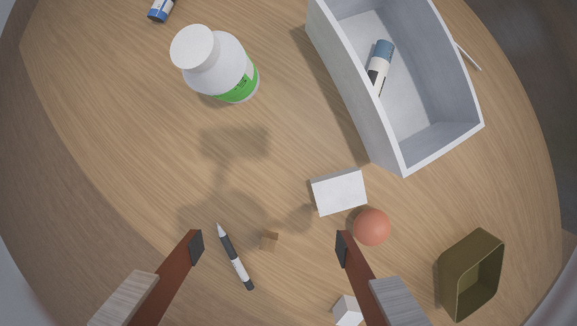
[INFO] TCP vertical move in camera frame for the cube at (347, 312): Down
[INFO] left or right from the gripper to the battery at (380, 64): Right
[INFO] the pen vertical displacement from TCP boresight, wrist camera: 7 cm down
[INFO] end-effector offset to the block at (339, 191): 7 cm to the right, 2 cm up, 6 cm forward
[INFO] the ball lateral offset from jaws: 10 cm to the right
